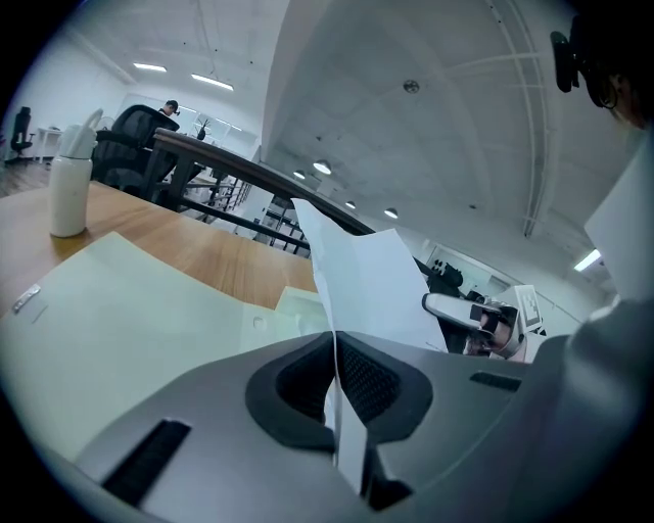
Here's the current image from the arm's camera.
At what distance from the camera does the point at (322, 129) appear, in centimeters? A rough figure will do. 337 centimeters.
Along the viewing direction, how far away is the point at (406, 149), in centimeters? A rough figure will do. 309 centimeters.
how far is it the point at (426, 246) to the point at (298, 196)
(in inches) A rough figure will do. 268 inches.
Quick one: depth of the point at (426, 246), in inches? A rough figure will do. 233 inches.
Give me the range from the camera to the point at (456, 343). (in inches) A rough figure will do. 6 inches.
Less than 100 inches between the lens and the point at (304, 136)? Nope.
